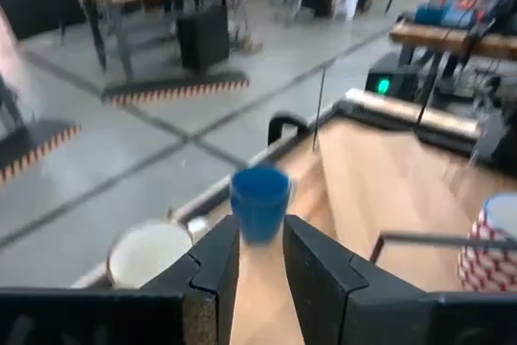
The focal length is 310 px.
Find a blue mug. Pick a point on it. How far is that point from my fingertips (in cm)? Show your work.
Where the fingertips would meet: at (265, 229), depth ≈ 11.0 cm
Blue mug: at (260, 185), depth ≈ 47.0 cm
Ahead = object depth − fingertip depth = 47.0 − 11.0 = 36.0 cm
Right of the fingertips ≈ 2.6 cm
Down from the fingertips ≈ -0.4 cm
Distance = √(ahead² + right² + down²) = √(36.0² + 2.6² + (-0.4)²) = 36.1 cm
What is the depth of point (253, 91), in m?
3.078
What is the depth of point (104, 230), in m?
1.676
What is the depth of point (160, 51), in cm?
406.7
